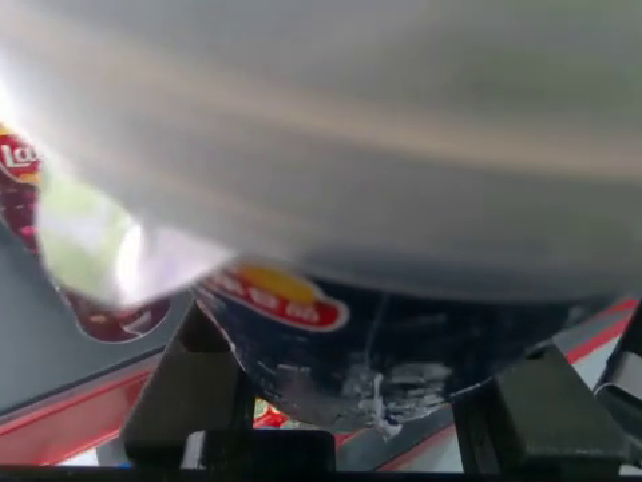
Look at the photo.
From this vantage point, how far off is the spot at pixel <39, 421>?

Roughly 24.3 cm.

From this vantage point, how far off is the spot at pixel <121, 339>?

Roughly 27.7 cm.

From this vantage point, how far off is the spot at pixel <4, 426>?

Roughly 23.6 cm.

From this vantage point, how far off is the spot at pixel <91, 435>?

Roughly 26.2 cm.

